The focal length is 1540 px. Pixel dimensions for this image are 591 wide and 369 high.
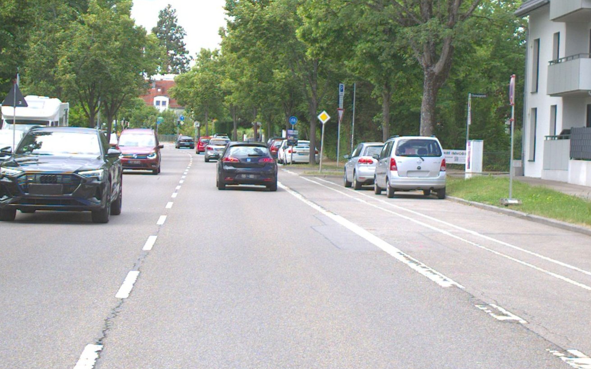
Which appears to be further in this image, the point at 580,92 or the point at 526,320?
the point at 580,92

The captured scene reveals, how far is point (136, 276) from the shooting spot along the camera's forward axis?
1683 centimetres

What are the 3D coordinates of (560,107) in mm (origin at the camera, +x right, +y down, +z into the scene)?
(10481, -3017, 61533)

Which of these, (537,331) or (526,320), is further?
(526,320)

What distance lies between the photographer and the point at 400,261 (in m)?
19.9

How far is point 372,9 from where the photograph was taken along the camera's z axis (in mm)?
62721

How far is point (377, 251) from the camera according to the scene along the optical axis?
70.9 feet

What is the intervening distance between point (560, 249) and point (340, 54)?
43.6 meters

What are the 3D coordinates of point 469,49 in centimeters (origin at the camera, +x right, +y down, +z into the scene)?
(691, -534, 6145)

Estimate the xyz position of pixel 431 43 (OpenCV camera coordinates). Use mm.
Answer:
(4763, -4923, 54361)

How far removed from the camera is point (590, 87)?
5415cm

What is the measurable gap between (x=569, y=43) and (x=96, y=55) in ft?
75.1

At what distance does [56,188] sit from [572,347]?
52.1 ft

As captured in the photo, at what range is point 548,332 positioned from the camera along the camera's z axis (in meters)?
13.0

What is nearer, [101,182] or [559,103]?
[101,182]

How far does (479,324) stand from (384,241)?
1046 centimetres

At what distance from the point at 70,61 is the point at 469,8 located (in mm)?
24713

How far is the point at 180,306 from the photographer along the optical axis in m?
14.0

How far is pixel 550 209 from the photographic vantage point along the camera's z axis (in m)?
32.9

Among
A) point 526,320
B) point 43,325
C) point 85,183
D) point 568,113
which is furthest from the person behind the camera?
point 568,113

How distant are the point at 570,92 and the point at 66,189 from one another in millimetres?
34050

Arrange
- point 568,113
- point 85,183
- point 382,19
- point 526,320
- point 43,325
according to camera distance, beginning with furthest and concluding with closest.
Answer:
point 568,113
point 382,19
point 85,183
point 526,320
point 43,325

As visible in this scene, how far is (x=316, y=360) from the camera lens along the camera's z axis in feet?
35.6
